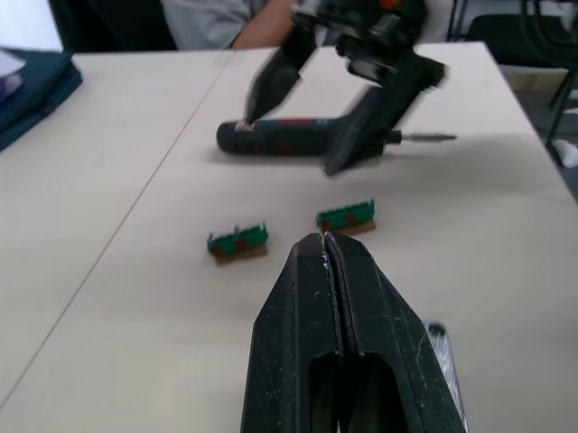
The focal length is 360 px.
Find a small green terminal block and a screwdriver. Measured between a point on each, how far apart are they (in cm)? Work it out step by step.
Small green terminal block: pixel (241, 244), depth ≈ 26.6 cm
Screwdriver: pixel (284, 137), depth ≈ 34.1 cm
Offset across the image ≈ 10.1 cm
Depth offset = 34.1 - 26.6 = 7.5 cm
Straight-line distance = √(offset across the image² + depth offset²) = √(10.1² + 7.5²) = 12.6 cm
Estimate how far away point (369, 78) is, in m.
0.254
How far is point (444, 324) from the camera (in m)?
0.209
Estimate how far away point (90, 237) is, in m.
0.307
